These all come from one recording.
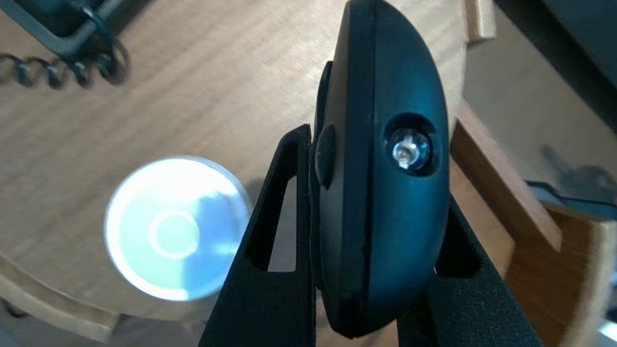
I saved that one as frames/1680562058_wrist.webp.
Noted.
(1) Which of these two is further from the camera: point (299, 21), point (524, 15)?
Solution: I'd go with point (524, 15).
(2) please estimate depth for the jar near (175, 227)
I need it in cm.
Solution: Close to 24.8 centimetres.
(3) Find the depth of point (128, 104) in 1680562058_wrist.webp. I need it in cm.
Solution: The depth is 29.8 centimetres.
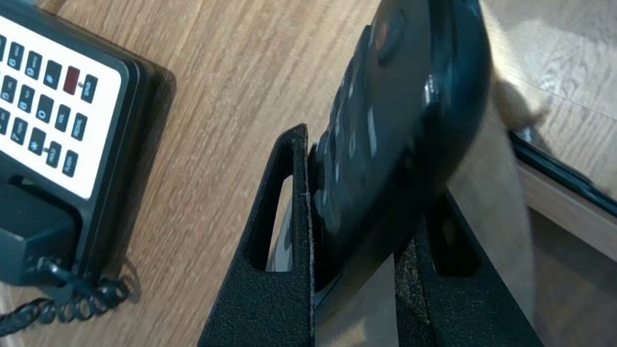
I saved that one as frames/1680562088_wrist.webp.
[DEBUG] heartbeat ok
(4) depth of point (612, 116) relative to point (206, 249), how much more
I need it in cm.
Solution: Point (612, 116) is farther by 39.9 centimetres.
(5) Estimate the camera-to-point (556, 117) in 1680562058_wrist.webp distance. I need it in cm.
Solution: It's about 89.4 centimetres away.
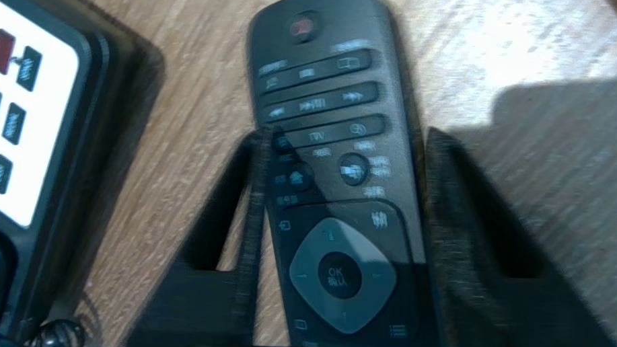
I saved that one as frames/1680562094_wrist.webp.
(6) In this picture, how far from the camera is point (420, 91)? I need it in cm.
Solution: The camera is 13.3 centimetres from point (420, 91).
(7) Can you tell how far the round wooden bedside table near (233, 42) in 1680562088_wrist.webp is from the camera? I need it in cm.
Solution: About 23.5 centimetres.
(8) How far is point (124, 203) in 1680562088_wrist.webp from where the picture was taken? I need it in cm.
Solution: Estimated at 27.4 centimetres.
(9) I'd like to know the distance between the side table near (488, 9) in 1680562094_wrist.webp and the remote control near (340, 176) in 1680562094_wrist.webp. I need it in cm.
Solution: That's roughly 6.4 centimetres.
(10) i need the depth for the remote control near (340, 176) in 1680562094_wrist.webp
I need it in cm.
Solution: Somewhere near 11.2 centimetres.
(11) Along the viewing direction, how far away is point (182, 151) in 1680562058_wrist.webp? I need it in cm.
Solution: Somewhere near 30.3 centimetres.
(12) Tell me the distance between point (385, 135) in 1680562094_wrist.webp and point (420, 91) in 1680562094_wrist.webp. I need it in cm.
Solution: About 3.2 centimetres, straight-line.
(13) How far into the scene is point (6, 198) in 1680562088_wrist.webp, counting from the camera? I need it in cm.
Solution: Depth: 24.8 centimetres.
